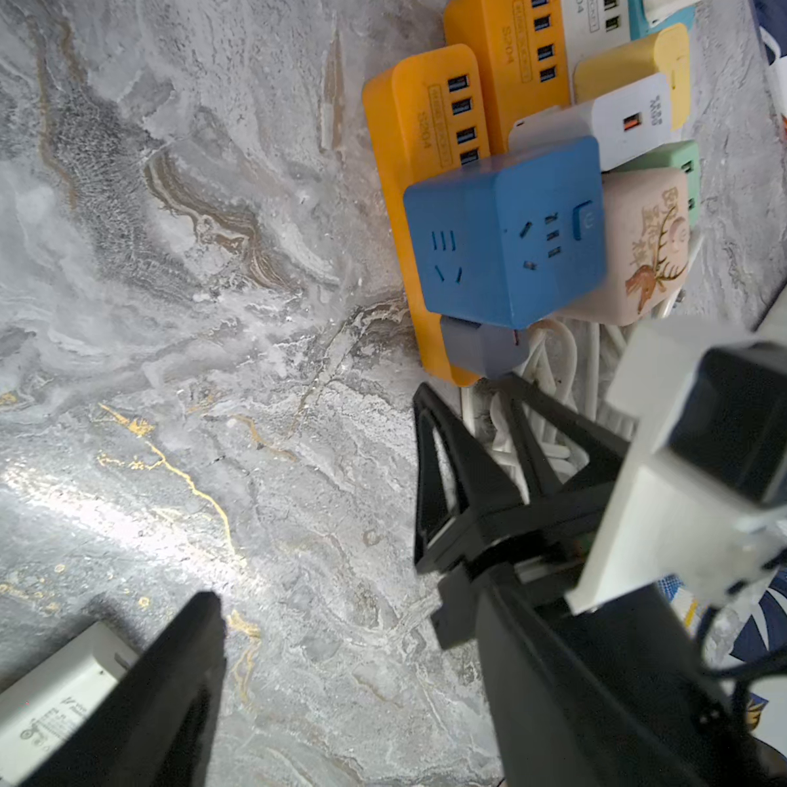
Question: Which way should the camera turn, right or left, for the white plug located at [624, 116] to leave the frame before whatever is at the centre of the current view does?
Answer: Left.

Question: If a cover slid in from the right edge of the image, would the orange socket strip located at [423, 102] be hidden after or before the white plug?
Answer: After.

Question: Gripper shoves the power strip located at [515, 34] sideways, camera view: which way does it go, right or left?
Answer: Right.

